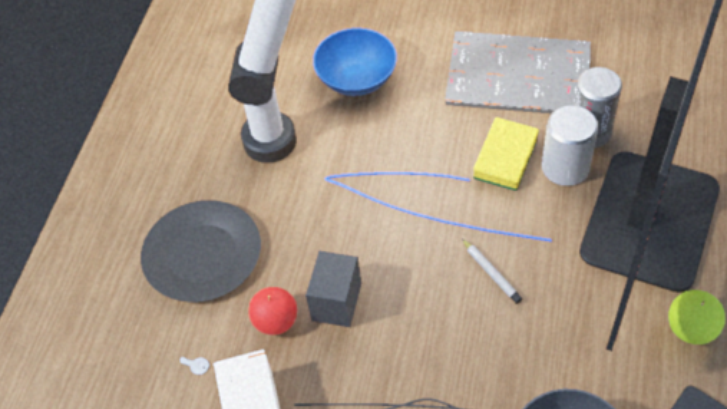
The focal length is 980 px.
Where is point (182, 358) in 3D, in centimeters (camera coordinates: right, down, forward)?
(-25.1, 21.4, 137.5)

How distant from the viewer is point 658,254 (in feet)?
4.613

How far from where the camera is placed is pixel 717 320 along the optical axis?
1285 mm

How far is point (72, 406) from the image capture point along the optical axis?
1.347 meters

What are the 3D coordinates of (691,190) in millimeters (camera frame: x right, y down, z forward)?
(500, -22, 1466)

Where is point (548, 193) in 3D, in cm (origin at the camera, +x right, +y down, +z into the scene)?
(28.5, -1.8, 149.4)

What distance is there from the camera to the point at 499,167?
4.907 feet

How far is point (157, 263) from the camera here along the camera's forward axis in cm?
145.8

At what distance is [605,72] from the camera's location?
146.4 cm

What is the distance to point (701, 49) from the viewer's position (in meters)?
0.986

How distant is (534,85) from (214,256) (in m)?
0.589

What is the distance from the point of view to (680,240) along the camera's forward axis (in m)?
1.417

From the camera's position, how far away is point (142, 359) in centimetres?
138.1
